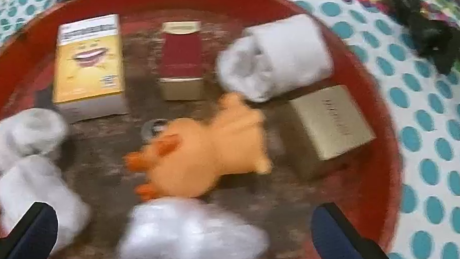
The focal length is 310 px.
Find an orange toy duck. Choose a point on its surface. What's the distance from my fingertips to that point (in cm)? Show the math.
Where the fingertips would meet: pixel (183, 197), depth ≈ 13.1 cm
Orange toy duck: pixel (184, 162), depth ≈ 16.3 cm
Forward = object depth - fingertip depth = 16.3 - 13.1 = 3.2 cm
Right of the fingertips ≈ 0.0 cm
Down from the fingertips ≈ -1.1 cm
Straight-line distance = √(forward² + right² + down²) = √(3.2² + 0.0² + (-1.1)²) = 3.4 cm
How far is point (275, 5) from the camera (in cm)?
25.1
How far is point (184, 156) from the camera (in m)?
0.163
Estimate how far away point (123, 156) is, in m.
0.216
